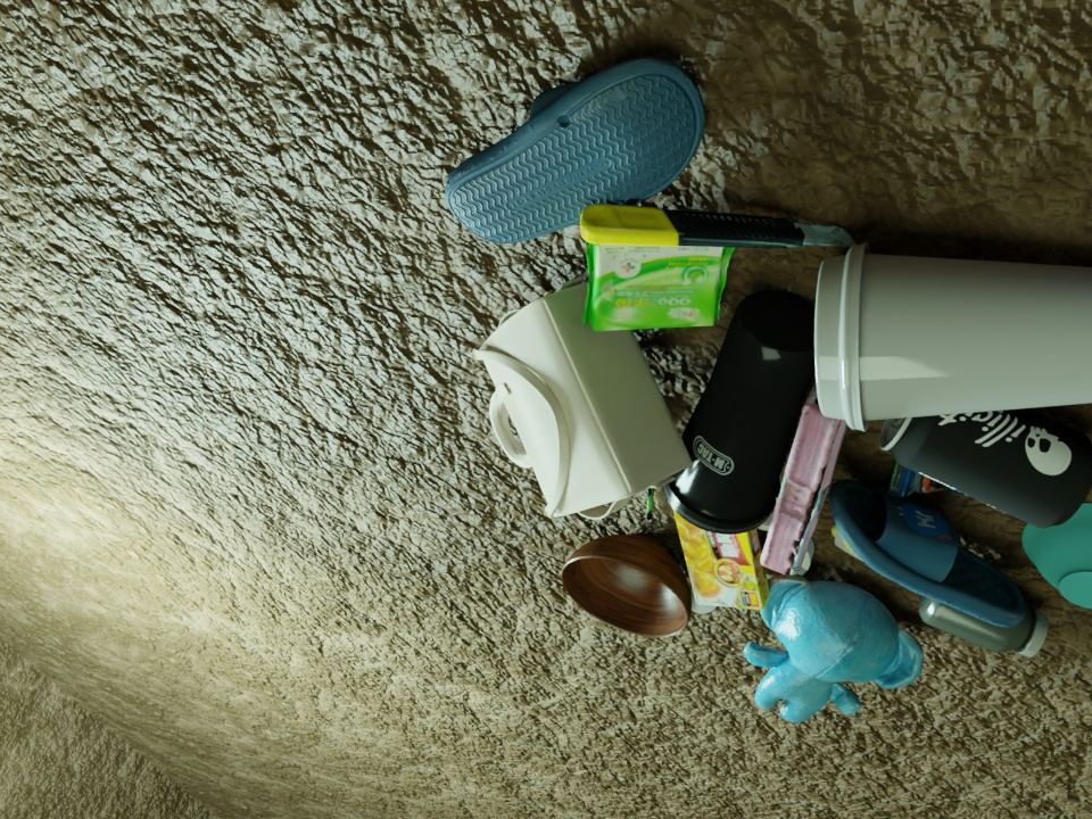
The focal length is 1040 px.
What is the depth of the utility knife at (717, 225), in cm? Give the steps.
Edges: (579, 223), (849, 234)
True span across the line of sight ~ 19.3 cm
Apparent span = sqrt((849 - 579)**2 + (234 - 223)**2) = 270 px
Depth = focal length * true span / apparent span = 1040 * 19.3 / 270 = 74.3 cm
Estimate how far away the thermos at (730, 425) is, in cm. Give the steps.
Edges: (787, 291), (709, 531)
True span across the line of sight ~ 21.0 cm
Apparent span = sqrt((787 - 709)**2 + (531 - 291)**2) = 252 px
Depth = focal length * true span / apparent span = 1040 * 21.0 / 252 = 86.7 cm
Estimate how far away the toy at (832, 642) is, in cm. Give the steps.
Edges: (743, 653), (923, 653)
True span across the line of sight ~ 18.8 cm
Apparent span = 923 - 743 = 180 px
Depth = focal length * true span / apparent span = 1040 * 18.8 / 180 = 108.6 cm
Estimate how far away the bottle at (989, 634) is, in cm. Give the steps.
Edges: (918, 614), (1048, 630)
True span across the line of sight ~ 12.3 cm
Apparent span = sqrt((1048 - 918)**2 + (630 - 614)**2) = 131 px
Depth = focal length * true span / apparent span = 1040 * 12.3 / 131 = 97.6 cm
